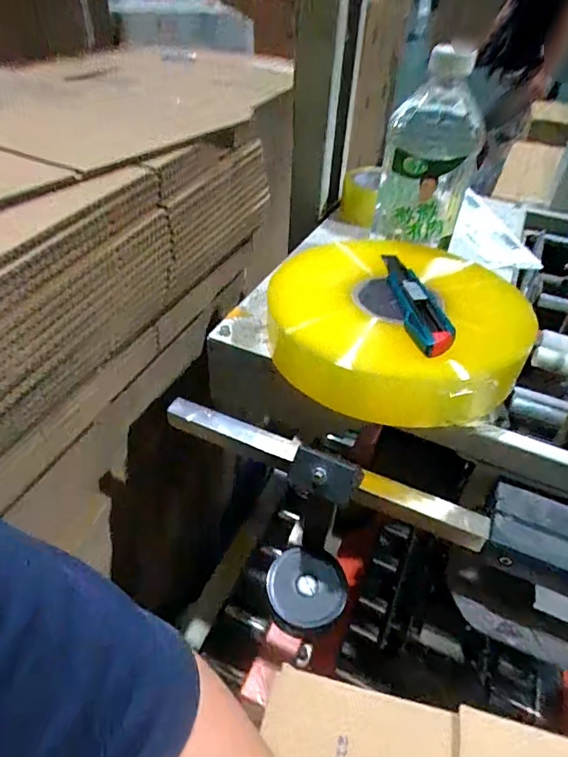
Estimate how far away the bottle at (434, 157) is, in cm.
49.6
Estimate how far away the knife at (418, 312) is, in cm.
43.0
